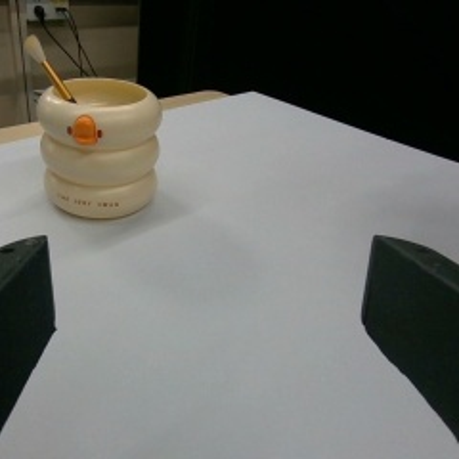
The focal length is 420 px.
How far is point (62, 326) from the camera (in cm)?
26.2
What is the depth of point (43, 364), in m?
0.237
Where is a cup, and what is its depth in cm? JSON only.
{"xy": [98, 138], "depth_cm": 31.2}
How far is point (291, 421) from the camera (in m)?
0.221
